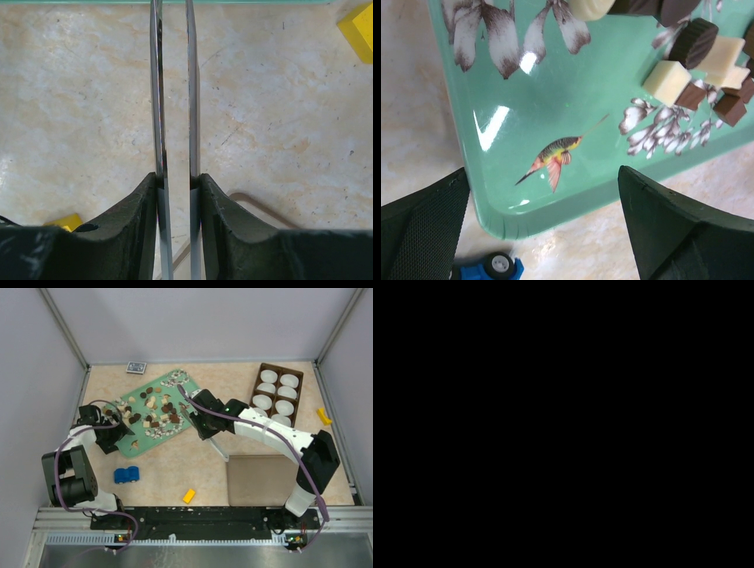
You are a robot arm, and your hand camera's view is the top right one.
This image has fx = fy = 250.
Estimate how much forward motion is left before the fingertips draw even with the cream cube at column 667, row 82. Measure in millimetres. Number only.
60
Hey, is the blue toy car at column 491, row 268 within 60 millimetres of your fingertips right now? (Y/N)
N
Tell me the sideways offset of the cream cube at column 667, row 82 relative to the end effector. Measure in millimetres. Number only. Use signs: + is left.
-84
